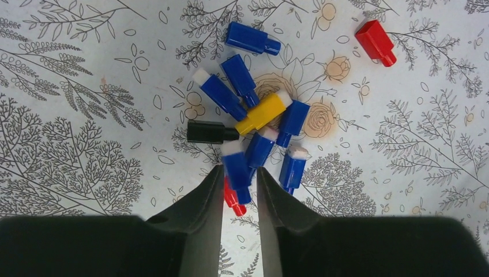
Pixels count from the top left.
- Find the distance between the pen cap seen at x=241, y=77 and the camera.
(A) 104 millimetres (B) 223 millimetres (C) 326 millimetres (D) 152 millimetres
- D
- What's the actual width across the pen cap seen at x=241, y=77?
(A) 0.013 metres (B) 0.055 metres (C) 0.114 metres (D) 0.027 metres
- A
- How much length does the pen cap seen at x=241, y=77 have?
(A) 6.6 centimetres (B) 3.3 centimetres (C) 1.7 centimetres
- B
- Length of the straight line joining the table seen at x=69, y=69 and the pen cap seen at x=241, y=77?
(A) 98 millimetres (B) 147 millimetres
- A
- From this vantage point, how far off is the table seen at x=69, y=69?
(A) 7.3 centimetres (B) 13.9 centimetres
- B
